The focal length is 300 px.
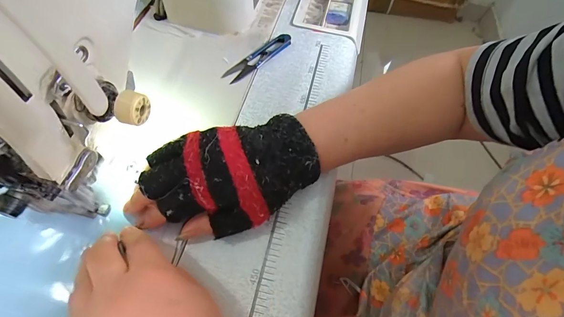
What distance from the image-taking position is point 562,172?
19.8cm

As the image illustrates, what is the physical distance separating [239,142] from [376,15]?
1.66 meters

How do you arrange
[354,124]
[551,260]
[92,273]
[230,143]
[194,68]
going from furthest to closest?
[194,68], [354,124], [230,143], [92,273], [551,260]

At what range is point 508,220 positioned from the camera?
8.29 inches

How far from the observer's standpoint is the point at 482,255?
0.22 metres

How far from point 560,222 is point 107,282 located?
28.1cm

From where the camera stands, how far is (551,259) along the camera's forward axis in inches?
6.97

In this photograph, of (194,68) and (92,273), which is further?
(194,68)

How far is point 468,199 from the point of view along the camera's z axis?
42.4 cm

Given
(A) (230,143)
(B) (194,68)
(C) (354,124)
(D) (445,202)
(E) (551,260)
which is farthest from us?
(D) (445,202)

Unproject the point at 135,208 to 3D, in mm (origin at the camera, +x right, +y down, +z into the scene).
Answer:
(-125, 43, 259)

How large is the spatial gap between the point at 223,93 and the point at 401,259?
0.32 m

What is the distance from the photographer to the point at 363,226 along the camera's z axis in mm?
428

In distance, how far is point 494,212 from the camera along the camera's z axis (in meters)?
0.23

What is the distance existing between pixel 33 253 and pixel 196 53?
0.27 metres

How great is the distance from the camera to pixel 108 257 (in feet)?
0.68

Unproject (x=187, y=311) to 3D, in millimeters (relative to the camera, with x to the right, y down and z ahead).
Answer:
(-59, 95, 189)

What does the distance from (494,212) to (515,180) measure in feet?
0.09

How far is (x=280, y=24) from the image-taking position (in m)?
0.43

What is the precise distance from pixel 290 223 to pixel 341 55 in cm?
23.8

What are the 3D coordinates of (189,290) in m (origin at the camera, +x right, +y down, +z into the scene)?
(-0.060, 0.086, 0.198)

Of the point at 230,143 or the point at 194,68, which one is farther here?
the point at 194,68
